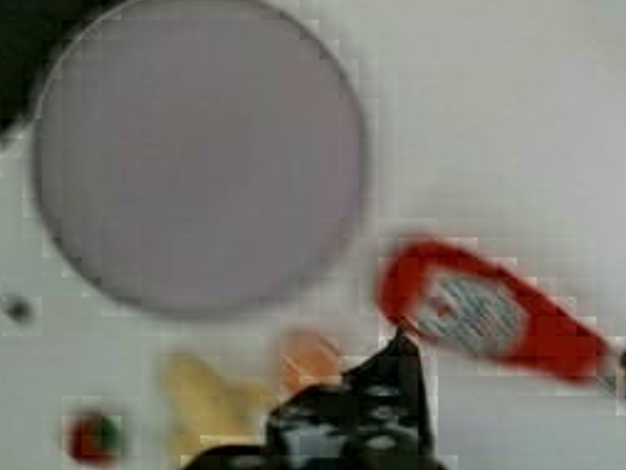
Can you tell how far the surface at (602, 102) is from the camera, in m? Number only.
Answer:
0.550
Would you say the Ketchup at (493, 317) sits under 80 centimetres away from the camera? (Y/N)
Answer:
Y
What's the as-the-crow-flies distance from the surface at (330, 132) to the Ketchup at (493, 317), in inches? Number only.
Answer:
7.0
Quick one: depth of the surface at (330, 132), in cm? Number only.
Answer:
55.3
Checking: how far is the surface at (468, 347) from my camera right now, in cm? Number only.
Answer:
52.8
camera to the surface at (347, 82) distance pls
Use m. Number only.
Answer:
0.550
